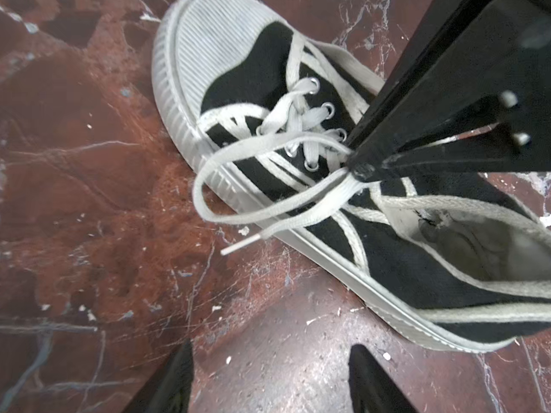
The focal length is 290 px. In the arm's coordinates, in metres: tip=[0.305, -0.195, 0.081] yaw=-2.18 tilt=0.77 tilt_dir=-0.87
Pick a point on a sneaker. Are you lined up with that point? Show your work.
Sneaker: at (393, 261)
Spot straight below the gripper: (237, 331)
Offset right in the picture ≈ 0.063 m
Offset up in the picture ≈ 0.032 m
Picture right, in the arm's axes = (cos(yaw), sin(yaw)) = (cos(-2.18), sin(-2.18)) = (-0.572, -0.820)
Picture up, in the arm's axes = (-sin(yaw), cos(yaw)) = (0.820, -0.572)
Move = offset right × picture right + offset up × picture up = 0.063 × (-0.572, -0.820) + 0.032 × (0.820, -0.572) = (-0.010, -0.070) m
Goal = tip + move = (0.305, -0.195) + (-0.010, -0.070) = (0.295, -0.265) m
Distance to move = √((-0.010)² + (-0.070)²) = 0.071 m
Lined up (within 0.02 m)? 0.071 ≥ 0.02, so no
